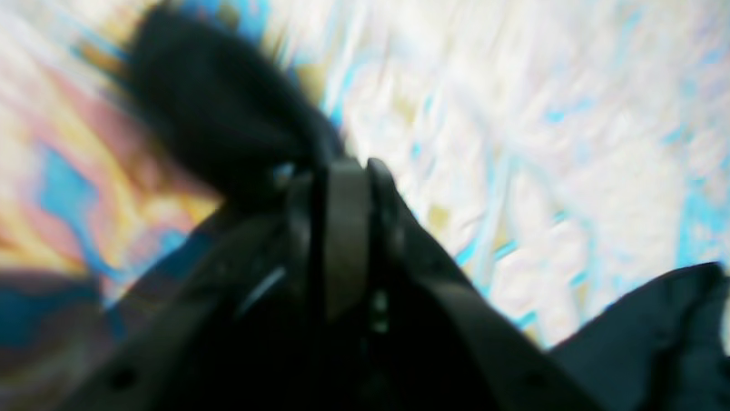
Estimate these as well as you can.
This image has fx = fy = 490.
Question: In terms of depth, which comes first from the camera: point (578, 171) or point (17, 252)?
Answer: point (17, 252)

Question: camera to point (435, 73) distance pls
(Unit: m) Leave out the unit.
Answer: 0.241

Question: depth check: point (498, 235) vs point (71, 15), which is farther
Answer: point (498, 235)

